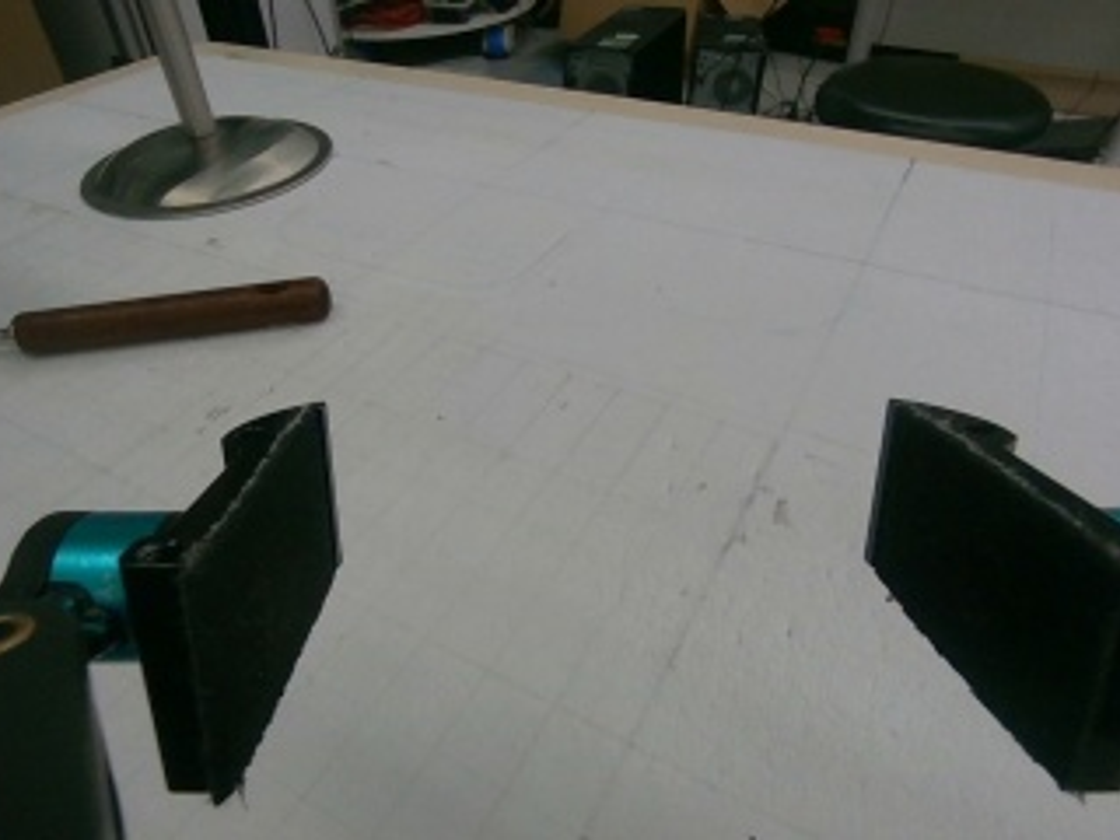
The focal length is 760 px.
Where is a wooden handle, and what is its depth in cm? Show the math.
Position in the image: (285, 302)
Opposite edges: (16, 336), (328, 297)
Span in pixels = √((328 − 16)² + (336 − 297)²) = 314 px
Physical span ≈ 12.4 cm
Distance from the camera = focal length × physical span / span in pixels = 760 × 12.4 / 314 = 30.0 cm
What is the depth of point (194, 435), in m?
0.269
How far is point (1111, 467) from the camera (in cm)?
23.7
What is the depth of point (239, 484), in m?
0.077
